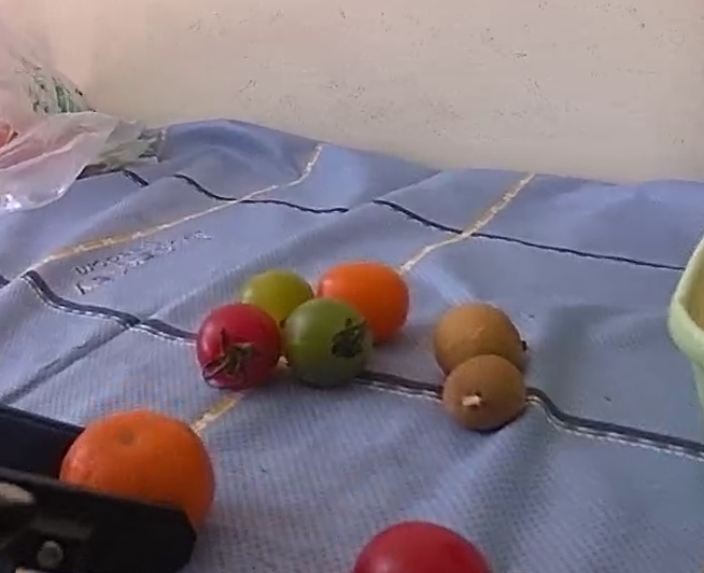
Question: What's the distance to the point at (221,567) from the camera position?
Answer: 17.9 cm

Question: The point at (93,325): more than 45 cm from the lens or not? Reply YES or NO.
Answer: NO

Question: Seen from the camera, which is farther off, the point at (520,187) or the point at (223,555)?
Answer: The point at (520,187)

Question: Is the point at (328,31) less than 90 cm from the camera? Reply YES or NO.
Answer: YES

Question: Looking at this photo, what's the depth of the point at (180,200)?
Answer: 47.4 cm

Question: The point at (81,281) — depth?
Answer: 35.9 cm

